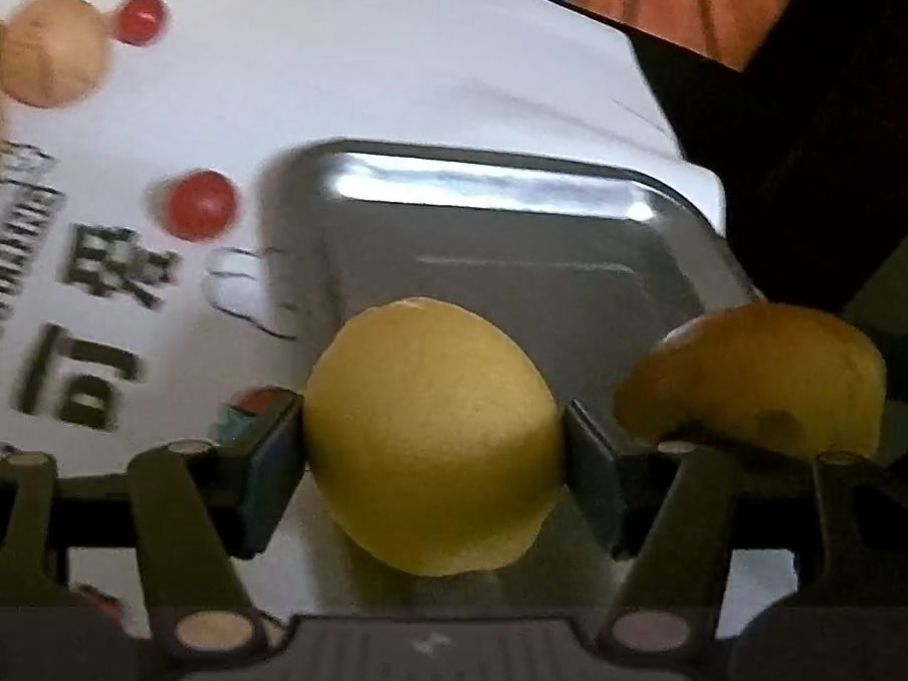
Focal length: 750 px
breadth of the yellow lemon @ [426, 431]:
5.1 cm
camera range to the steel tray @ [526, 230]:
31.1 cm
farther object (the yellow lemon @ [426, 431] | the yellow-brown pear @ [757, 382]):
the yellow-brown pear
